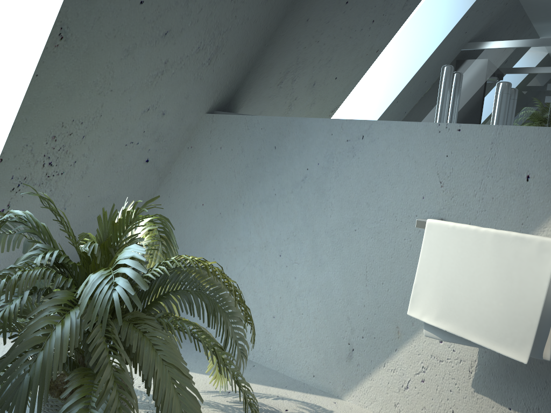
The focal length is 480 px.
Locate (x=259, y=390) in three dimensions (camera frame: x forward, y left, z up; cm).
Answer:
(212, 7, -82)

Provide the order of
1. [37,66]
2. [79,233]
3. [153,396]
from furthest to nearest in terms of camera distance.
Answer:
[79,233] → [37,66] → [153,396]

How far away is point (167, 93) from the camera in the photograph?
7.49 feet

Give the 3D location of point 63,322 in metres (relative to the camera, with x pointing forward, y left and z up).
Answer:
(1.17, 0.52, -0.28)

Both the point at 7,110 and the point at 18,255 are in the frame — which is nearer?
the point at 7,110

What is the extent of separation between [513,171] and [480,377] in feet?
2.51

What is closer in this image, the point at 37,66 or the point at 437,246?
the point at 437,246

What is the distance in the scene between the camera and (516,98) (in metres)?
1.78

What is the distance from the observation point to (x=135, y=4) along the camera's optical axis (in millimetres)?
1838

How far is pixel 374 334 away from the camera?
201cm

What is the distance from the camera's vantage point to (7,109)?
1.92 metres

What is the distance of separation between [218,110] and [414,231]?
1.28 meters

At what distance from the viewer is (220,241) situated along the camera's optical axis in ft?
8.28

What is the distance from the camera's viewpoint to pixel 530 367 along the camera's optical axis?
5.48 feet

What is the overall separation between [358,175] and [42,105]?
1.32 metres

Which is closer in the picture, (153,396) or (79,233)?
(153,396)

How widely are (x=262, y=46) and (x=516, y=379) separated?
1.87 m

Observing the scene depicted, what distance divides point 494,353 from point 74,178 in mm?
1988

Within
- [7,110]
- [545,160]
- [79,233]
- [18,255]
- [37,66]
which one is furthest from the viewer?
[79,233]

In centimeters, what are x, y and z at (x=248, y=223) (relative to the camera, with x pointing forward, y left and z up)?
(240, 13, -9)

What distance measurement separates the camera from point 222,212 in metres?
2.51

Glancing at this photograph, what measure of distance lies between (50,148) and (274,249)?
111 cm

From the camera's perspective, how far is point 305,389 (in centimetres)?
217
